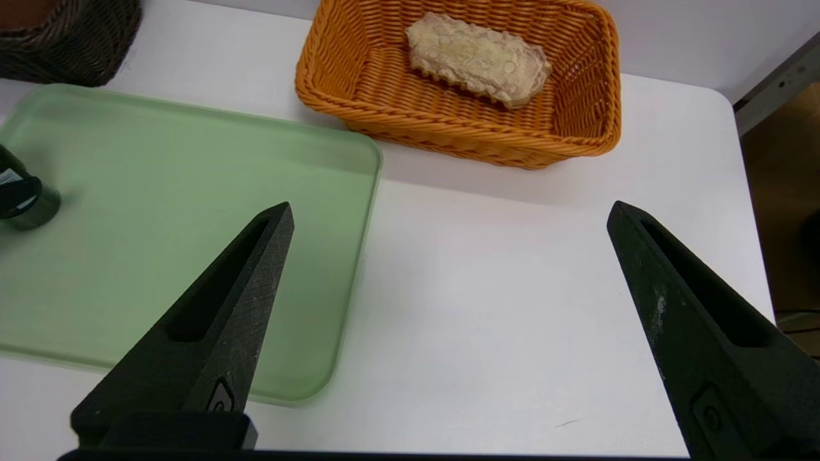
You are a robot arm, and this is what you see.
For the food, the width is 6 centimeters.
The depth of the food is 43 centimeters.
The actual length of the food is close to 16 centimeters.
